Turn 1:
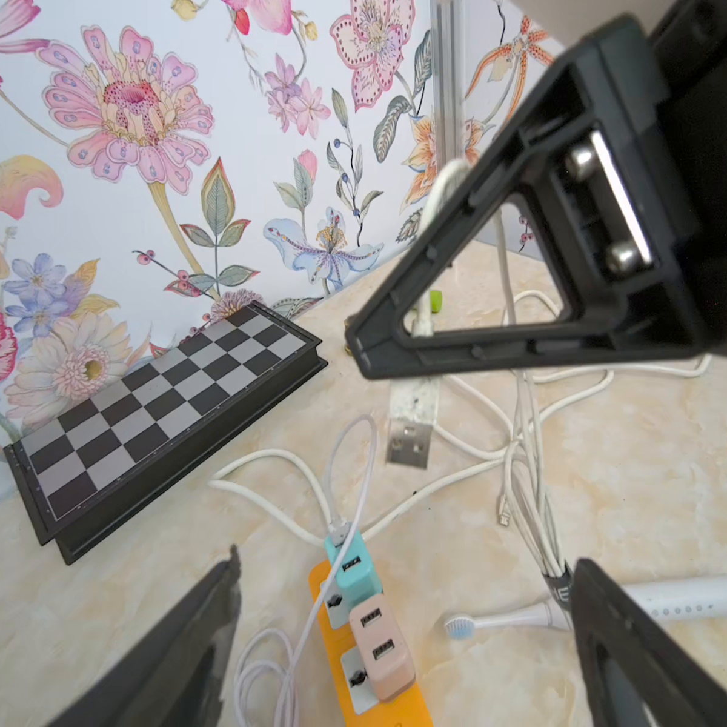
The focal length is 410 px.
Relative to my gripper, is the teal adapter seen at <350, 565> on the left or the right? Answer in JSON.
{"value": "left"}

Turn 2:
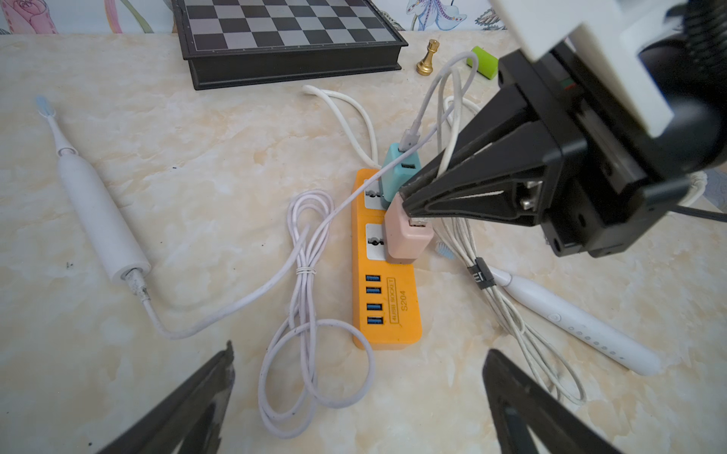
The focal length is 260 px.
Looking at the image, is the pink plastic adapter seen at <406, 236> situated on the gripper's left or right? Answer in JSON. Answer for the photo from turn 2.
{"value": "right"}

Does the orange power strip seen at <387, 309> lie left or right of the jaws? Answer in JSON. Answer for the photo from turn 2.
{"value": "right"}

